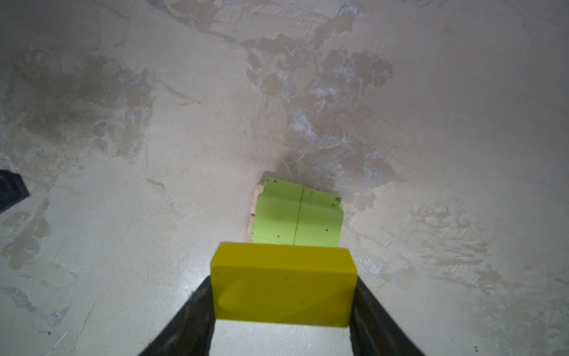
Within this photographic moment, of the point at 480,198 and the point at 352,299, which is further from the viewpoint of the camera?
the point at 480,198

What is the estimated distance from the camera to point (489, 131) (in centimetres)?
17.4

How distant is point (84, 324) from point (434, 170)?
357 mm

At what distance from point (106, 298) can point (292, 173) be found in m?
0.212

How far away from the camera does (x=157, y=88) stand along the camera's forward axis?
0.184 metres

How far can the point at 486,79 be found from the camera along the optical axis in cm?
17.3

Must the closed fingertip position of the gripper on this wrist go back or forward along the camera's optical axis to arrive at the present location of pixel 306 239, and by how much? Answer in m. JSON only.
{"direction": "forward", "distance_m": 0.043}

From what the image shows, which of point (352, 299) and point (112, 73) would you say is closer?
point (352, 299)

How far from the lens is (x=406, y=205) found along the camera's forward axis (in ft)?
0.588

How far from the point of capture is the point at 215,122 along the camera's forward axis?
183mm

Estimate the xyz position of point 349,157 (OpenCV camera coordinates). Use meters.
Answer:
(0.061, -0.015, 0.179)

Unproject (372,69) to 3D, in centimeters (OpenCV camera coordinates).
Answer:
(8.0, -8.7, 17.6)

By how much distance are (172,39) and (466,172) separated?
0.935ft

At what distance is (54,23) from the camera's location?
185mm

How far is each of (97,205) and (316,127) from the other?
0.709ft

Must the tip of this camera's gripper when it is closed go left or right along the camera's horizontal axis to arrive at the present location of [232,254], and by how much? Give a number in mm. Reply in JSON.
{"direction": "left", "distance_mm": 21}

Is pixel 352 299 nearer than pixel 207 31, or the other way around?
pixel 352 299

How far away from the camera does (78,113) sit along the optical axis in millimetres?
188

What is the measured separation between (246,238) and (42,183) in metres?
0.203

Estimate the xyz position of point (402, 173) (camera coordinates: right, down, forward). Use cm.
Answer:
(10.8, -0.2, 17.8)

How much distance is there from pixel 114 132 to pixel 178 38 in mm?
101

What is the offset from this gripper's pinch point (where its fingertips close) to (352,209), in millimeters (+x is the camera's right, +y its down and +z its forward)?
(65, -22, 87)

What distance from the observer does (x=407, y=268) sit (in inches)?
7.14

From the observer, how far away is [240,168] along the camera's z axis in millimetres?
184

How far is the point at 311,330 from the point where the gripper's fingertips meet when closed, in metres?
0.129
